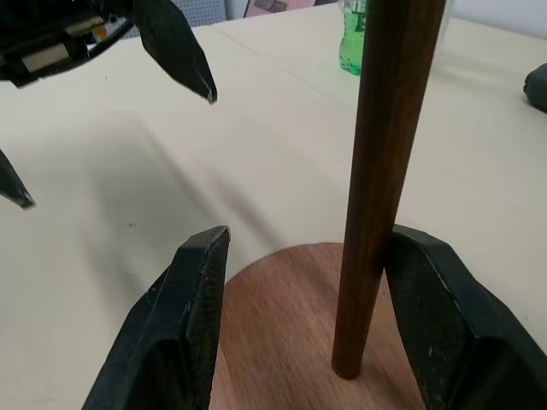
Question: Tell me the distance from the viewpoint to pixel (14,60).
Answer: 13.2 centimeters

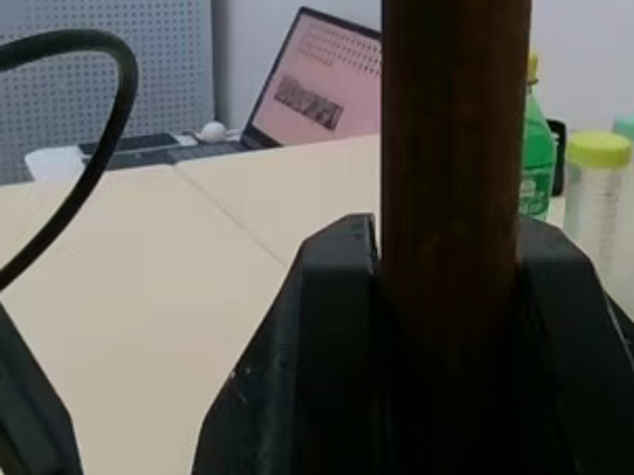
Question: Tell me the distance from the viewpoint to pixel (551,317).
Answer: 7.0 centimeters

